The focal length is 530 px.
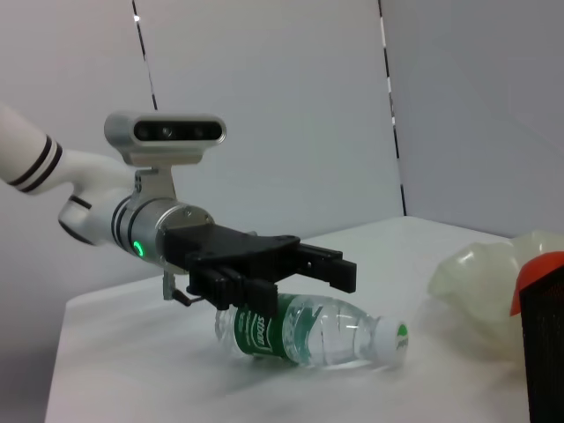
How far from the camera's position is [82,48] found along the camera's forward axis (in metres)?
0.797

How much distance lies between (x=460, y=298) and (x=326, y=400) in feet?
0.440

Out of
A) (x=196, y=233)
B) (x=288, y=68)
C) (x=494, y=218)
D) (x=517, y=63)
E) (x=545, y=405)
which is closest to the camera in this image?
(x=545, y=405)

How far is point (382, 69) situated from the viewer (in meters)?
0.931

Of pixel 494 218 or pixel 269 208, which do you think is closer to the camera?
pixel 494 218

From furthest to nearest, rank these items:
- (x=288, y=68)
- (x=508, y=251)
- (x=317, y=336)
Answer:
(x=288, y=68) → (x=508, y=251) → (x=317, y=336)

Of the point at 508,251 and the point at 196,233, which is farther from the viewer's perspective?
the point at 508,251

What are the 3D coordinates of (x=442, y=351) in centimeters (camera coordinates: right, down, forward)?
(13.5, 12.0, 46.8)

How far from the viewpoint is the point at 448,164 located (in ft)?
2.761

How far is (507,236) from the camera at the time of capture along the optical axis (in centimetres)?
76.0

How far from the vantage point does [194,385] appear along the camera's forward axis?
0.476 m

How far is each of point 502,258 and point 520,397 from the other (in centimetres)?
18.3

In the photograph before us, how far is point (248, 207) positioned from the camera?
907 millimetres

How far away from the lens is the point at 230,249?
35.5cm

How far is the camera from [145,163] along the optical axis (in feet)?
1.431

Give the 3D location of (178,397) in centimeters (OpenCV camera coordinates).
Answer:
(-9.4, 15.8, 46.0)

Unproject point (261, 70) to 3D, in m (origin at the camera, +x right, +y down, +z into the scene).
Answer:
(-0.043, -0.233, 0.875)

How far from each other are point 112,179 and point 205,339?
19.6 cm

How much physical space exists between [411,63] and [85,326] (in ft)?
2.054

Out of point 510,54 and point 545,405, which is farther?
point 510,54

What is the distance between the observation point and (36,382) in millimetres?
828

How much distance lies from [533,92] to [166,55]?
0.527 metres

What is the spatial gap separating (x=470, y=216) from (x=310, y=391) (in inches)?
19.15
